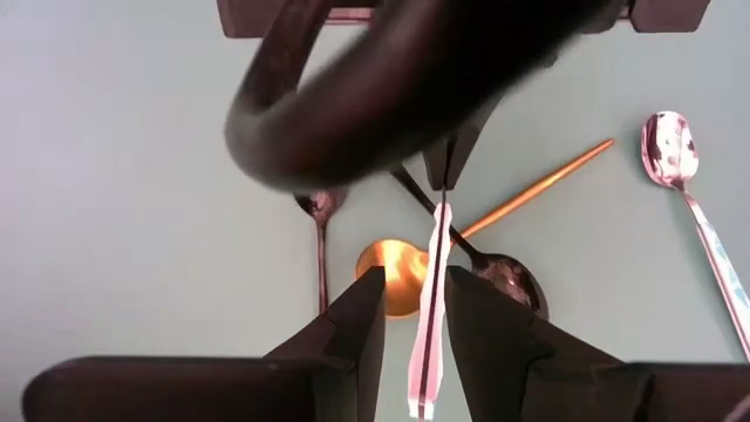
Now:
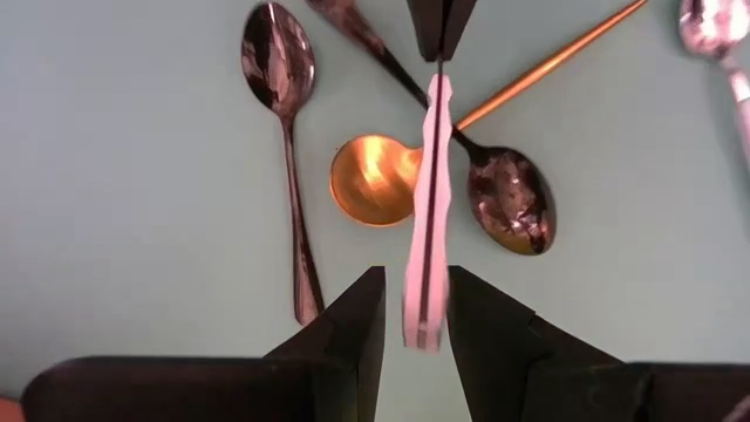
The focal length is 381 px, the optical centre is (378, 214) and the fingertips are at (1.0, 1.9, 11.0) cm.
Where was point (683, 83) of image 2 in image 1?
[650, 206]
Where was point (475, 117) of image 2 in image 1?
[476, 228]
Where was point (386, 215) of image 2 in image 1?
[399, 307]
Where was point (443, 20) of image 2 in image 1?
[449, 166]
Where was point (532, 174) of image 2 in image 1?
[526, 277]
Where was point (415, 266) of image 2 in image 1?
[422, 354]
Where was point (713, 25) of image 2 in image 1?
[667, 164]
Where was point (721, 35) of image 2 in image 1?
[675, 172]
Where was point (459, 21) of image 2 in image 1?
[460, 161]
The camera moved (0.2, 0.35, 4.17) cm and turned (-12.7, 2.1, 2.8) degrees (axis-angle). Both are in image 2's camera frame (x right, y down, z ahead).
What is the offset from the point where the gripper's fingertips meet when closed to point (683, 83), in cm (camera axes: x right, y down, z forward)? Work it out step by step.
Match in image 1: (650, 206)
Lens distortion: small
Without the rotation = (650, 206) rotated by (12.7, -2.1, -2.8) degrees = (635, 108)
Shift in x = 635 - 683 = -48 px
Pixels from centre = 635 - 378 = 257 px
Depth = (focal length * move right - pixels from centre * move ahead) / shift = (381 * 0.2 - 257 * 4.17) / (-48) = (76.2 - 1071.69) / (-48) = -995.49 / (-48) = 20.7 cm
Right of the camera ~ 16.9 cm
Down from the camera ~ -7.2 cm
Offset = (right, down, depth) - fingertips = (16.9, -7.2, 20.7) - (1.0, 1.9, 11.0) = (15.9, -9.1, 9.7) cm
If I closed now, would that point be between the fingertips? no
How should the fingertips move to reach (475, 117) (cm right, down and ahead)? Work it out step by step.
Match in image 1: (476, 228)
Lens distortion: small
Without the rotation = (476, 228) rotated by (12.7, -2.1, -2.8) degrees = (461, 138)
Shift in y = 138 - 117 = 21 px
Pixels from centre = 138 - 214 = -76 px
Depth = (focal length * move down - pixels from centre * move ahead) / shift = (381 * 0.35 - (-76) * 4.17) / 21 = (133.35 - (-316.92)) / 21 = 450.27 / 21 = 21.4 cm
Right of the camera = (x - centre x) * depth / focal length = (475 - 378) * 21.4 / 381 = 5.4 cm
Down from the camera = (y - centre y) * depth / focal length = (117 - 214) * 21.4 / 381 = -5.4 cm
Offset = (right, down, depth) - fingertips = (5.4, -5.4, 21.4) - (1.0, 1.9, 11.0) = (4.4, -7.3, 10.4) cm
If I closed now, would that point be between the fingertips? no
